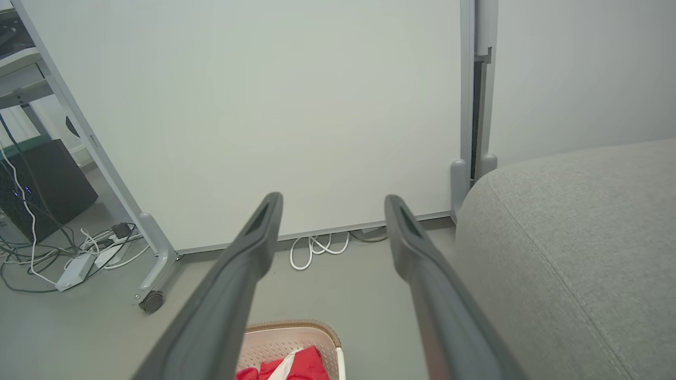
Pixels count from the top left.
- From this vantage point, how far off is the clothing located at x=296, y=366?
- about 44.8 centimeters
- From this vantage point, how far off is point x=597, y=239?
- about 24.3 centimeters
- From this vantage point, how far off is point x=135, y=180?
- about 75.0 centimeters
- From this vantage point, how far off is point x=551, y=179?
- about 34.3 centimeters
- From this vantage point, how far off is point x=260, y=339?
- about 48.1 centimeters
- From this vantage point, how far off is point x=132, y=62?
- about 59.0 centimeters
